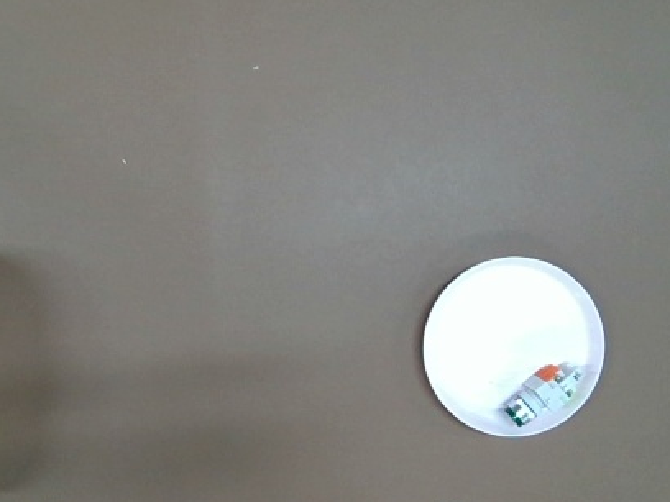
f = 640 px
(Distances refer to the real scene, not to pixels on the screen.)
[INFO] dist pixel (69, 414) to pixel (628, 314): 59.6 cm
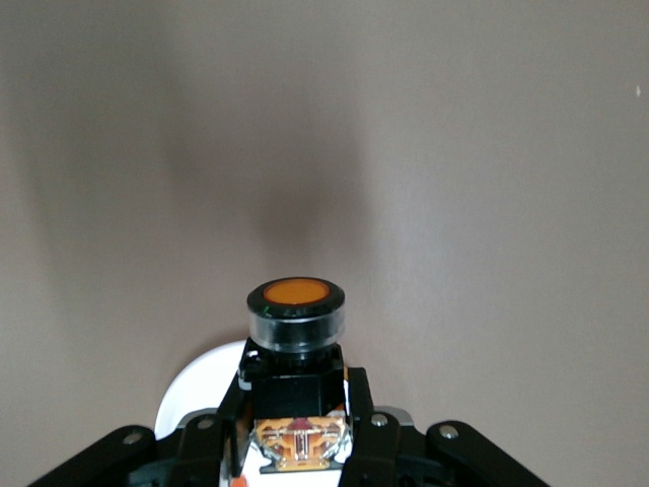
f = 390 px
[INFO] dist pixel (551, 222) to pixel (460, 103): 11.3 cm
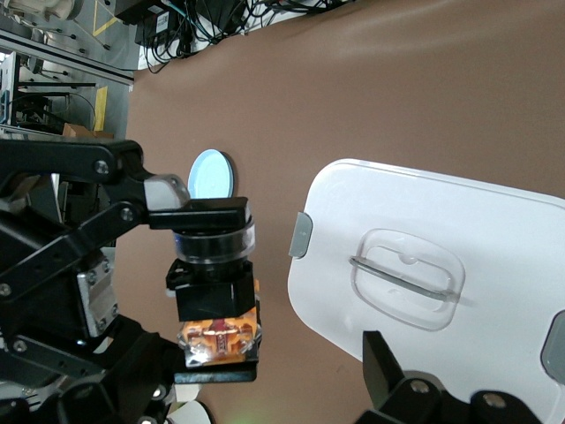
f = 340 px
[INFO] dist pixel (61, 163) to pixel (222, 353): 10.5 cm
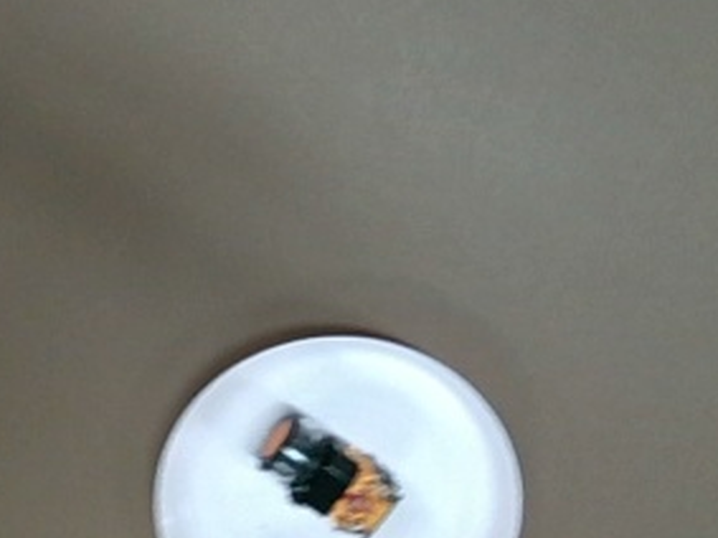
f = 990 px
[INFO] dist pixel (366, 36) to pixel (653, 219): 16.5 cm
